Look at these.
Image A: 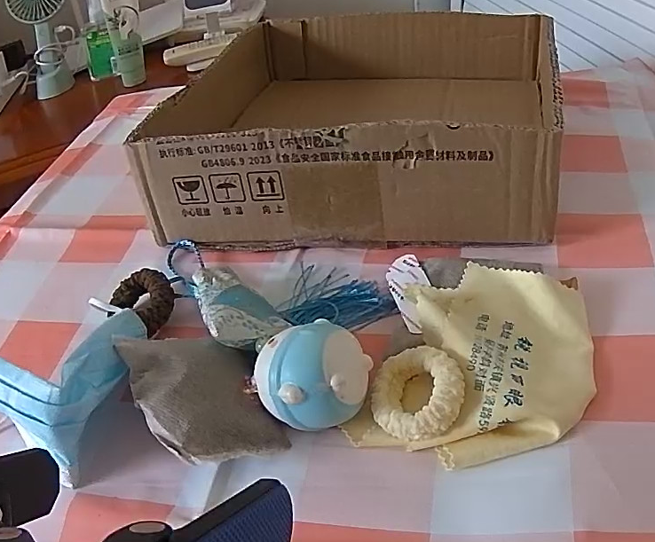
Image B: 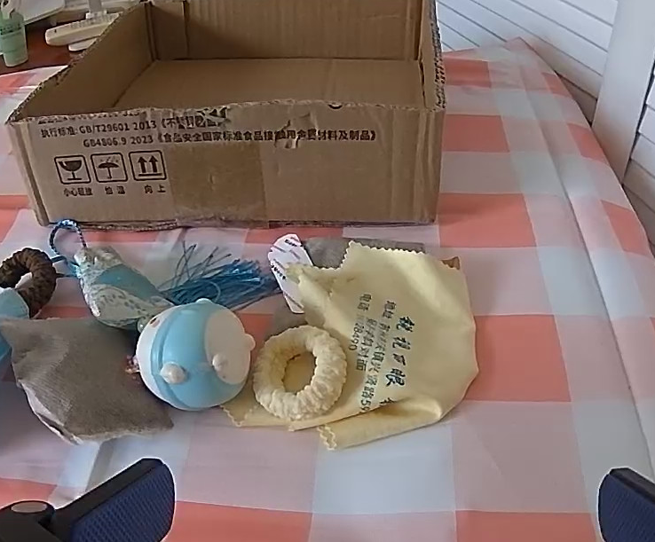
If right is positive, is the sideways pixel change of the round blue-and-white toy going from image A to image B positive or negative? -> negative
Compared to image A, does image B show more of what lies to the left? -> no
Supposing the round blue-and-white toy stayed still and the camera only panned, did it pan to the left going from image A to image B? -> no
